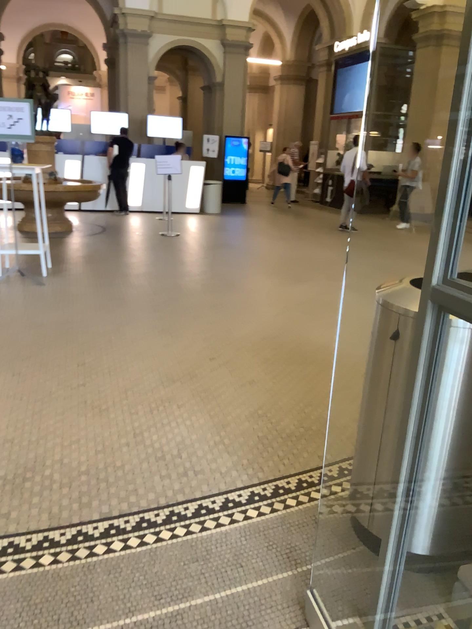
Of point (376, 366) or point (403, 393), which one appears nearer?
point (403, 393)

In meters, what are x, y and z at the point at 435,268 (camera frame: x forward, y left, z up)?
(1.29, -0.49, 0.11)

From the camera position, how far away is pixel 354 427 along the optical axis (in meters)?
2.86

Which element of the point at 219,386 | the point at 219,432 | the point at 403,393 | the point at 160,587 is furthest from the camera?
the point at 219,386

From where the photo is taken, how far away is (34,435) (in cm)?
270

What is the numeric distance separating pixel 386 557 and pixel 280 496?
2.70 ft

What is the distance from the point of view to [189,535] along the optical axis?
2.06 m

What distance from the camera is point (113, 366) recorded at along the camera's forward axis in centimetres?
358

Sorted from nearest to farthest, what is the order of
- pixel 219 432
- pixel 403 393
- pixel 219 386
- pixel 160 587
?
pixel 403 393 → pixel 160 587 → pixel 219 432 → pixel 219 386

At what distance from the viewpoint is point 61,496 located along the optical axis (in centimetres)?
224

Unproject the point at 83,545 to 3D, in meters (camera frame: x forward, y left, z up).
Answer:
(1.98, 0.58, -0.88)

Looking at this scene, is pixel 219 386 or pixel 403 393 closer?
pixel 403 393

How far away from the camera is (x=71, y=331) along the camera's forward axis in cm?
416

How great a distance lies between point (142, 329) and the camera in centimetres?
431

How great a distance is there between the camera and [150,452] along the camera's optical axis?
2.60 metres

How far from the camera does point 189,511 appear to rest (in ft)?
7.18

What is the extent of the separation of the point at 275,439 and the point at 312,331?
1.81 meters

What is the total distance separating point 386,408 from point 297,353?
2.10m

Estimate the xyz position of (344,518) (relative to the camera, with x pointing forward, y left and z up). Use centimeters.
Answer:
(220, -45, -87)

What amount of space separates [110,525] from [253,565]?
0.59 meters

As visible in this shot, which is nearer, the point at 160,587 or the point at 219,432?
the point at 160,587

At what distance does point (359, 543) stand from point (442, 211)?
1412mm

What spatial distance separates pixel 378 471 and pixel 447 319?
84 cm
